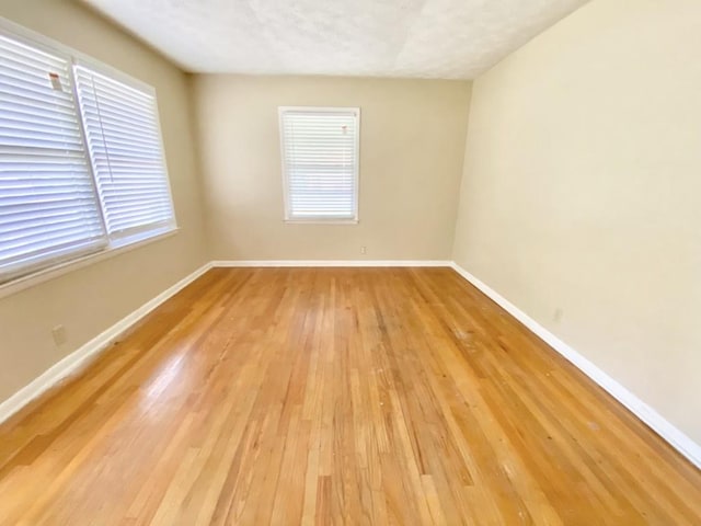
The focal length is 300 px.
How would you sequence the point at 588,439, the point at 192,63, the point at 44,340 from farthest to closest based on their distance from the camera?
the point at 192,63 > the point at 44,340 > the point at 588,439

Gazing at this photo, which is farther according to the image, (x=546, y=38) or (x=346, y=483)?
(x=546, y=38)

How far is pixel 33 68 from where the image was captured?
6.26 feet

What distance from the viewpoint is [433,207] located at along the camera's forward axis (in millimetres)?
4445

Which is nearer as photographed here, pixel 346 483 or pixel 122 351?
pixel 346 483

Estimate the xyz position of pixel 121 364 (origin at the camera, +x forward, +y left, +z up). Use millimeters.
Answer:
(2219, 1675, -739)

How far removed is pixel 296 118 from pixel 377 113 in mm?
1085

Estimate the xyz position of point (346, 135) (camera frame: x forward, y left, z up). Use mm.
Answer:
(4125, 52, 1731)

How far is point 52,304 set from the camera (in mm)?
2025

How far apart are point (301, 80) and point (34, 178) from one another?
3.02 metres

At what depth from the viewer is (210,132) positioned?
4.05 metres

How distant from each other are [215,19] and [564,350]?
12.5 feet

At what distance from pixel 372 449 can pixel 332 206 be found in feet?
11.0

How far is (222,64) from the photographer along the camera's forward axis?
3492mm

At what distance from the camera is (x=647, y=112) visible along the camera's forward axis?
174 centimetres

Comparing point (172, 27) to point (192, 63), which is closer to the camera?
point (172, 27)

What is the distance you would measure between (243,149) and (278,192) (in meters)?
0.72

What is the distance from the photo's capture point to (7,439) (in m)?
1.58

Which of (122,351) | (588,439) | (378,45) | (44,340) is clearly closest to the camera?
(588,439)

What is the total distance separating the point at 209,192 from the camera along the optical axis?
4254mm

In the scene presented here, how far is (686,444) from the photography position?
154cm

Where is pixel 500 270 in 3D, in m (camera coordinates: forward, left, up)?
(3.35, -1.65, -0.08)

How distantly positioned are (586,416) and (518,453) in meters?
0.59
